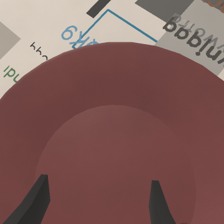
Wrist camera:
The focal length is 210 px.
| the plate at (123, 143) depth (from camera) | 15.8 centimetres |
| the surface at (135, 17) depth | 19.0 centimetres |
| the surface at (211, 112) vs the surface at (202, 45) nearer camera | the surface at (211, 112) |
